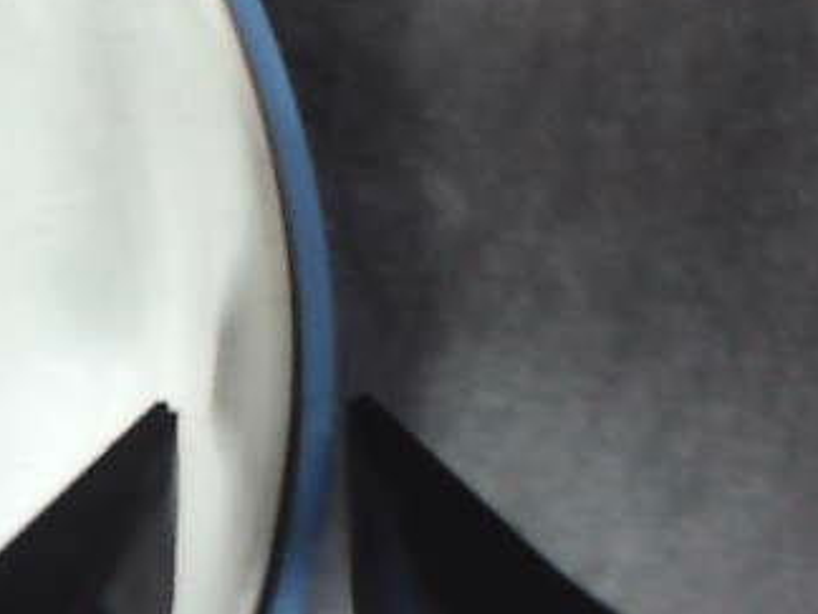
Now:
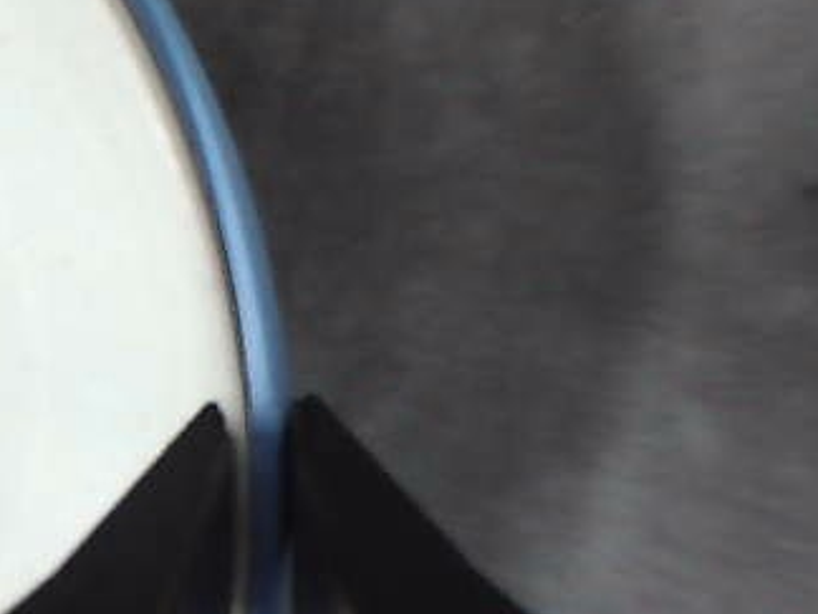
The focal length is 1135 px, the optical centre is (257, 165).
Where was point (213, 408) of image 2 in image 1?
on the gripper
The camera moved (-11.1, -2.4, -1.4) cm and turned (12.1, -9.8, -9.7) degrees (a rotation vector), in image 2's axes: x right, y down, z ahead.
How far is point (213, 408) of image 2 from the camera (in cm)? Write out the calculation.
Same point in image 1: it moves with the camera, so can't triangulate
Depth by eye ≈ 11.9 cm
